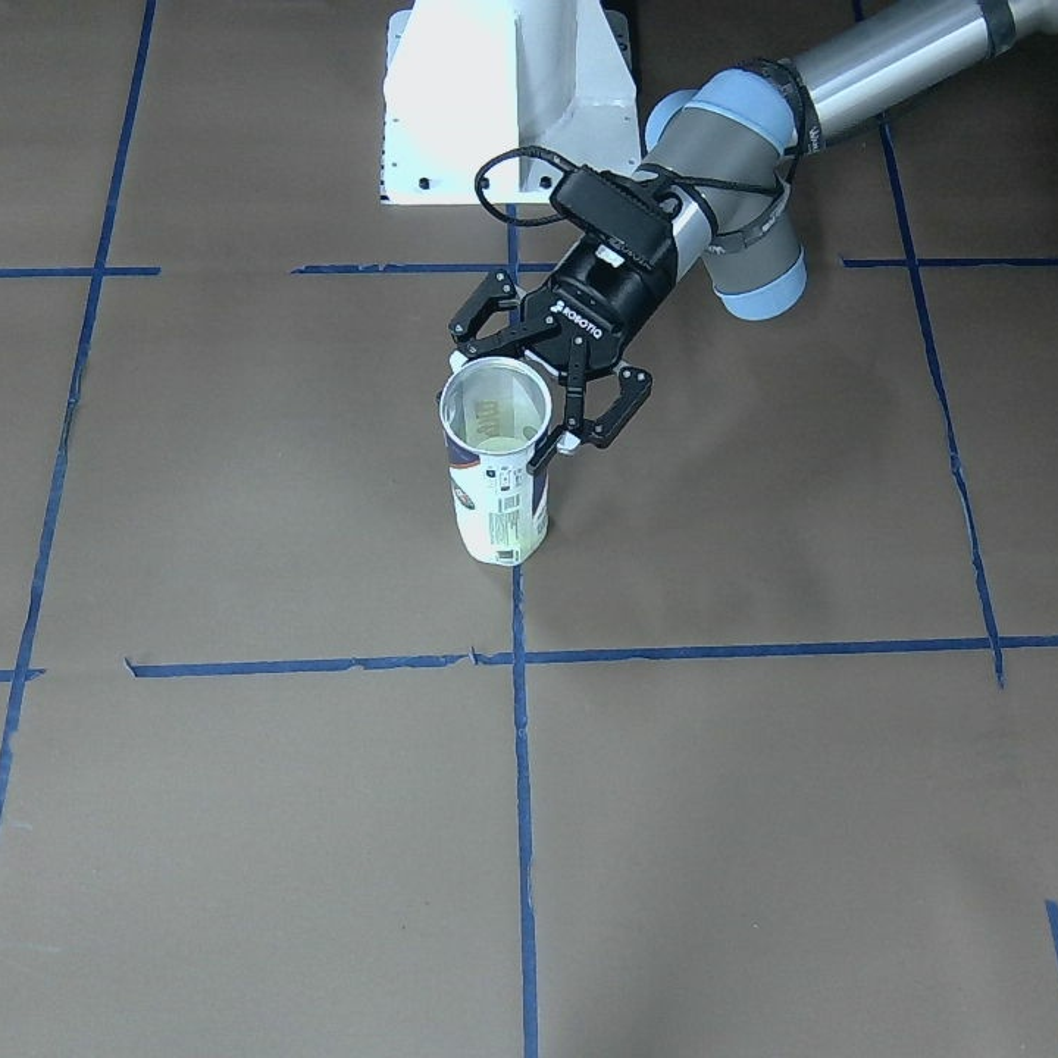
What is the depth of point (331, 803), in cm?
77.9
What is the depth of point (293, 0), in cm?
112.2
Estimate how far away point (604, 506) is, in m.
0.891
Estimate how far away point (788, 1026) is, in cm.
73.0
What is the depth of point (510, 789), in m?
0.790
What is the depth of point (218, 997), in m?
0.722
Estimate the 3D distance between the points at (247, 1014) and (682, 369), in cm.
64.5
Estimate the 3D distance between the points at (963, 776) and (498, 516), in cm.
42.4
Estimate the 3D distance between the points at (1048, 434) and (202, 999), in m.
0.855
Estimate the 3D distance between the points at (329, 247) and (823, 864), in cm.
72.3
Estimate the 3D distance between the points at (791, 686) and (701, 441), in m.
0.237
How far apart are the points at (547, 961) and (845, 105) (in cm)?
72.7
